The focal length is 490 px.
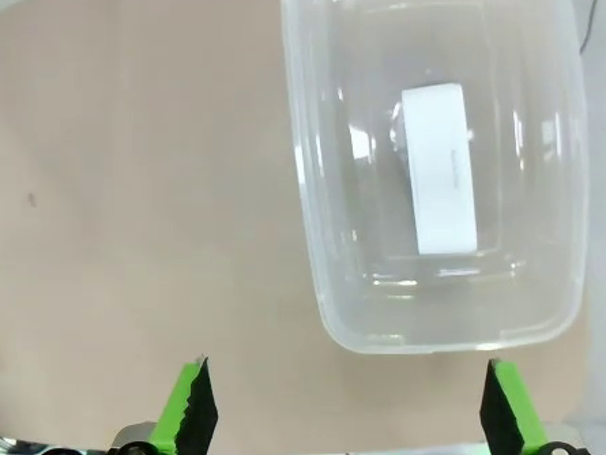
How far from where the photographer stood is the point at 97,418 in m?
0.600

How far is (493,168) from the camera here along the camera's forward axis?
0.430 meters

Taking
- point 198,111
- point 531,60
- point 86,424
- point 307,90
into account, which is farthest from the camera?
point 86,424

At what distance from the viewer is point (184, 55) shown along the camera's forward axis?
1.507 feet

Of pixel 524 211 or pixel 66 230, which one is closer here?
pixel 524 211

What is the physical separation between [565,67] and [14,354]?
73.7cm

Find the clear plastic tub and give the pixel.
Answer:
[437, 139]

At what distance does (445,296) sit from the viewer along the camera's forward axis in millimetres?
467

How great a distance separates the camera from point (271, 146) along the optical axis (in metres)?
0.466

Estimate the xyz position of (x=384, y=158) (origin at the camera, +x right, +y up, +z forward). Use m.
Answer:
(0.075, 0.063, 0.448)

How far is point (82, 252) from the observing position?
0.537 m

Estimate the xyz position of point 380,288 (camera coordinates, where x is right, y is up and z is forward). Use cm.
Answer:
(7.6, -5.9, 47.6)

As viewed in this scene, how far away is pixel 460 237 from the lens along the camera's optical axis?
38.2 centimetres

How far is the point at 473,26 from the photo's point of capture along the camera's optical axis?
402mm

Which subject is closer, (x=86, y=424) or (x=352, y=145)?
(x=352, y=145)

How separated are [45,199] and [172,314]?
205 mm

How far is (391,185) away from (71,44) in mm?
377

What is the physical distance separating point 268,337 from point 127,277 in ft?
0.569
